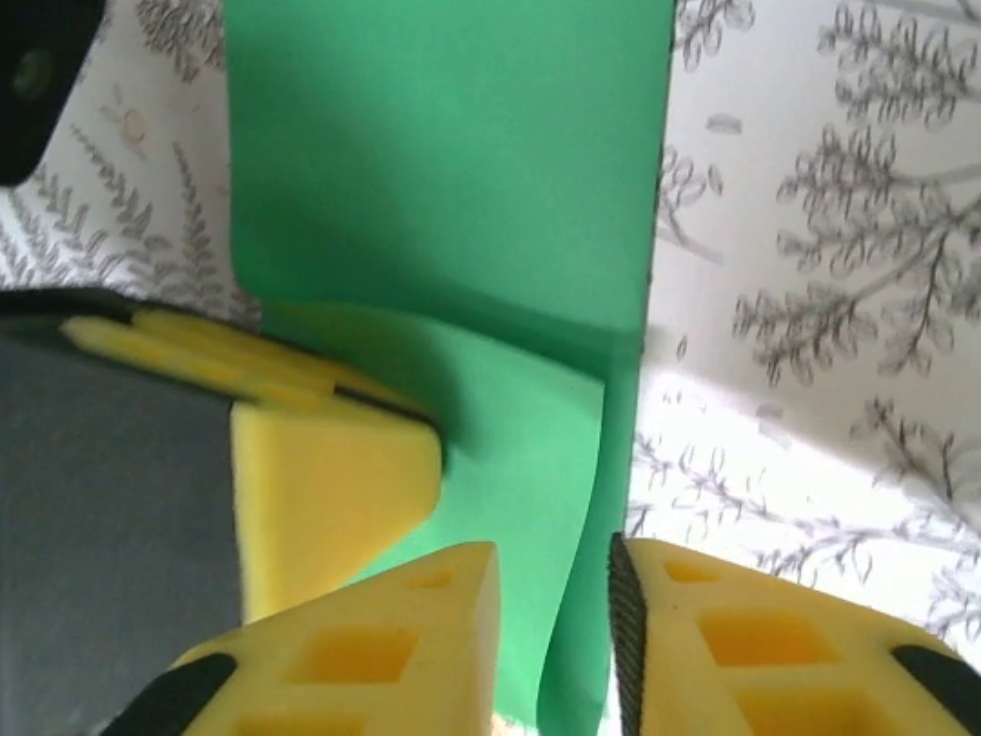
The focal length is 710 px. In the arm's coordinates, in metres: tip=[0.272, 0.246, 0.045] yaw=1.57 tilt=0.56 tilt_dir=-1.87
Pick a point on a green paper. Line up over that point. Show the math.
Green paper: at (518, 480)
Where the gripper would land: (661, 454)
Error right in the picture ≈ -0.026 m
Error up in the picture ≈ -0.010 m
Picture right, in the arm's axes = (cos(yaw), sin(yaw)) = (cos(1.57), sin(1.57)) = (0.001, 1.000)
Picture up, in the arm's axes = (-sin(yaw), cos(yaw)) = (-1.000, 0.001)
Move = error right × picture right + error up × picture up = -0.026 × (0.001, 1.000) + (-0.010) × (-1.000, 0.001) = (0.010, -0.026) m
Target = tip + move = (0.272, 0.246) + (0.010, -0.026) = (0.282, 0.220) m
Length of the move = √(0.010² + (-0.026)²) = 0.028 m
Lined up to begin with (within 0.02 m)? 0.028 ≥ 0.02, so no
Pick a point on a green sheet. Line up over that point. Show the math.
Green sheet: at (449, 31)
Where the gripper would land: (661, 454)
Error right in the picture ≈ -0.039 m
Error up in the picture ≈ 0.071 m
Picture right, in the arm's axes = (cos(yaw), sin(yaw)) = (cos(1.57), sin(1.57)) = (0.001, 1.000)
Picture up, in the arm's axes = (-sin(yaw), cos(yaw)) = (-1.000, 0.001)
Move = error right × picture right + error up × picture up = -0.039 × (0.001, 1.000) + 0.071 × (-1.000, 0.001) = (-0.071, -0.039) m
Target = tip + move = (0.272, 0.246) + (-0.071, -0.039) = (0.201, 0.207) m
Length of the move = √((-0.071)² + (-0.039)²) = 0.081 m
Lined up to begin with (within 0.02 m)? 0.081 ≥ 0.02, so no
